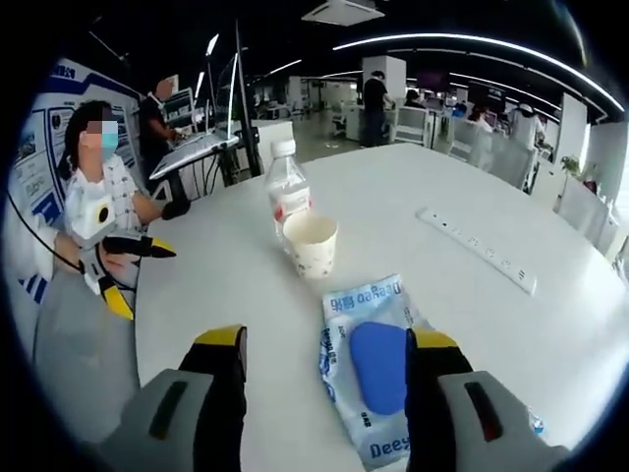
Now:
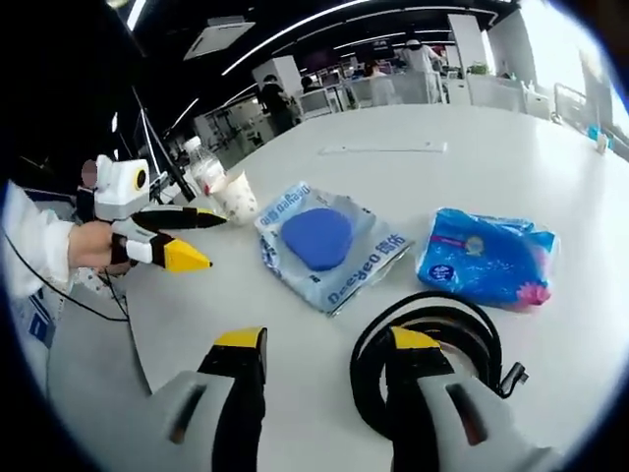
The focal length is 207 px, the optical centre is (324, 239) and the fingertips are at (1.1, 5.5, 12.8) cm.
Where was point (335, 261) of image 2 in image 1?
[392, 409]
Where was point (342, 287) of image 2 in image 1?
[386, 443]
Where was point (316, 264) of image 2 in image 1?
[375, 407]
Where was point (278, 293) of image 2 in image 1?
[325, 418]
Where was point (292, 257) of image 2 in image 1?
[352, 378]
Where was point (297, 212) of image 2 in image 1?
[376, 316]
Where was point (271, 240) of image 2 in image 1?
[336, 340]
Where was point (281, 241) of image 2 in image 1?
[347, 347]
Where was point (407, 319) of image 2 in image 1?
out of view
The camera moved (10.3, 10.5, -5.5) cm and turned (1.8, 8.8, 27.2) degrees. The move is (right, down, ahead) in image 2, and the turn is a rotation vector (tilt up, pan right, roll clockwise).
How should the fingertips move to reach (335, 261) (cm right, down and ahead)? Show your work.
Match in image 1: (392, 409)
Lens distortion: too large to triangulate
Estimated depth ~ 20.2 cm
Right of the camera = (x - centre x) * depth / focal length = (335 - 324) * 20.2 / 207 = 1.1 cm
Down from the camera = (y - centre y) * depth / focal length = (261 - 239) * 20.2 / 207 = 2.1 cm
From the fingertips = (right, down, depth) - fingertips = (1.1, 2.1, 20.2) - (1.1, 5.5, 12.8) = (0.0, -3.4, 7.4) cm
Is that point where the fingertips would close? no
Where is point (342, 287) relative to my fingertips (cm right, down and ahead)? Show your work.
Match in image 1: (386, 443)
Lens distortion: too large to triangulate
Estimated depth ~ 17.4 cm
Right of the camera = (x - centre x) * depth / focal length = (342 - 324) * 17.4 / 207 = 1.5 cm
Down from the camera = (y - centre y) * depth / focal length = (287 - 239) * 17.4 / 207 = 4.0 cm
From the fingertips = (right, down, depth) - fingertips = (1.5, 4.0, 17.4) - (1.1, 5.5, 12.8) = (0.4, -1.5, 4.6) cm
Is that point where the fingertips would close? no
